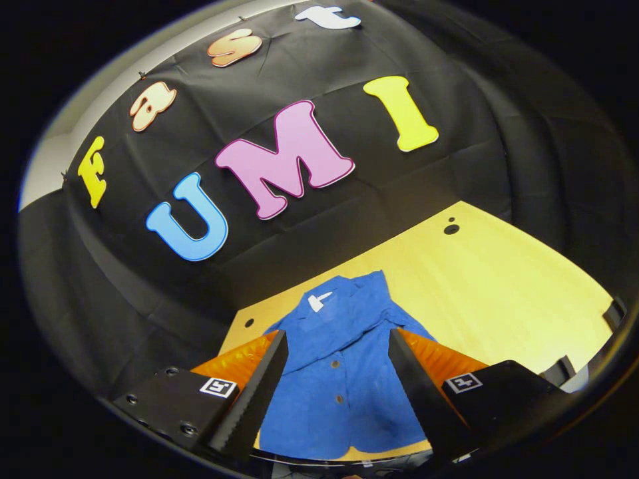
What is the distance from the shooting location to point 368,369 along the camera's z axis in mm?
342

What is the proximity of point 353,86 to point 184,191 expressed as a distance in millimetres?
688

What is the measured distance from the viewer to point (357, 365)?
1.204ft

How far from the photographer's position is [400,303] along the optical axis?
480mm

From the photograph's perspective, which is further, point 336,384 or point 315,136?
point 315,136

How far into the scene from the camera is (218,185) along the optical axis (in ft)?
2.070

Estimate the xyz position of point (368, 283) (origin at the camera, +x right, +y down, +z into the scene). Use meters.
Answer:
(0.144, 0.148, 0.606)

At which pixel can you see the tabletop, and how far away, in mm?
(501,280), 336 mm

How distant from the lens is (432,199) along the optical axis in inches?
27.46

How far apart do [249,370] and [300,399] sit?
40.0 centimetres

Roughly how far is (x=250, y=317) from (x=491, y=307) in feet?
2.790

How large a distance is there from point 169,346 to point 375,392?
958 mm

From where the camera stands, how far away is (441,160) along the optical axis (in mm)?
619

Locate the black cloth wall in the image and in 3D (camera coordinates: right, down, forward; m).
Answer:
[301,219], at (-0.059, -0.077, 0.707)

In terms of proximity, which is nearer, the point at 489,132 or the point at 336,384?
the point at 336,384

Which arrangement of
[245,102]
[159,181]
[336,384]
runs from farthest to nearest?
[159,181] → [245,102] → [336,384]

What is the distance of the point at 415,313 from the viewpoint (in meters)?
0.421

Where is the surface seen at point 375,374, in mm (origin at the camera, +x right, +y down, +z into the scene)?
(104, 295, 324)

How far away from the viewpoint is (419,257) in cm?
59.0
